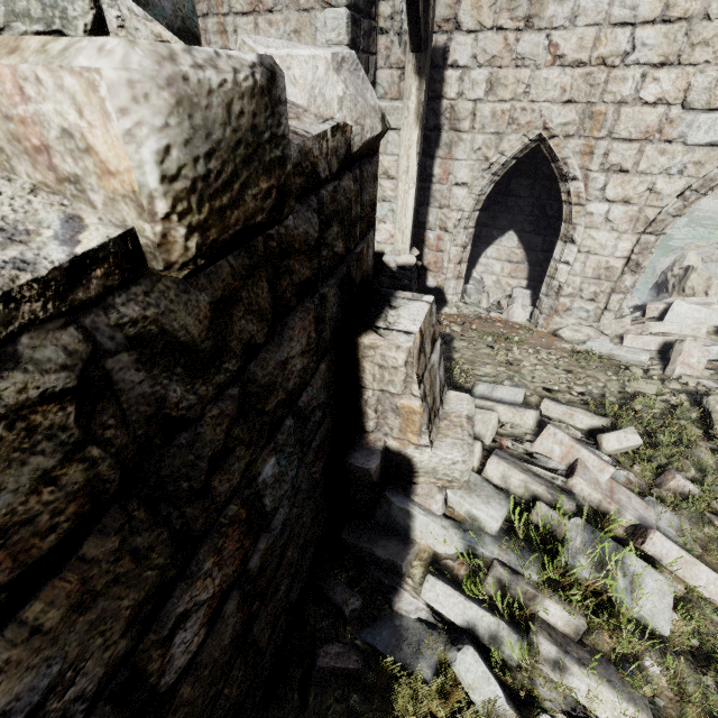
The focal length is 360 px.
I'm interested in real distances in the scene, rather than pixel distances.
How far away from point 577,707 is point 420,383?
85.7 inches

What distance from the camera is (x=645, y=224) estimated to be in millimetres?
5594

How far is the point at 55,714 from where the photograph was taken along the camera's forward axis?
32.7 inches

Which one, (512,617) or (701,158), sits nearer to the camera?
(512,617)

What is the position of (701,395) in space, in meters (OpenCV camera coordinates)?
(4.48, 0.48, 4.69)

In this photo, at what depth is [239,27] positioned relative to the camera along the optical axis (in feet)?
18.4

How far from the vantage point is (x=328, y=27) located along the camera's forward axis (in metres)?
5.06

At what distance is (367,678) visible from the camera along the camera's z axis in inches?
93.4

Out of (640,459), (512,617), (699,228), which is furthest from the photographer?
(699,228)

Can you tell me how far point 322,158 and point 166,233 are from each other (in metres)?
1.04

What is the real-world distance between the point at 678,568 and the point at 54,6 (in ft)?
16.5

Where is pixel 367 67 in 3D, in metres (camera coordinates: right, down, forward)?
(0.14, -4.70, 5.79)

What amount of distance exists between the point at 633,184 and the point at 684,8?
1939mm

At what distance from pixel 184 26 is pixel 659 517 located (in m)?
5.05

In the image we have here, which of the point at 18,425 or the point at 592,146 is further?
the point at 592,146

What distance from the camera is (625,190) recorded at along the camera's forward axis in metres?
5.48

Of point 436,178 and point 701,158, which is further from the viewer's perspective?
point 436,178

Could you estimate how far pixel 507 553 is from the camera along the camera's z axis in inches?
105

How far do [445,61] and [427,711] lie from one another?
7628 millimetres

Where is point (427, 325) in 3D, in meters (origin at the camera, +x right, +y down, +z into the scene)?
(0.52, -0.25, 2.73)

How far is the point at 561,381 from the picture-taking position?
489cm

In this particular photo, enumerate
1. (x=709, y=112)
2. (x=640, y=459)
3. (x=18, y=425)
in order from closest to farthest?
(x=18, y=425)
(x=640, y=459)
(x=709, y=112)

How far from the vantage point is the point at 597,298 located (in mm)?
6449
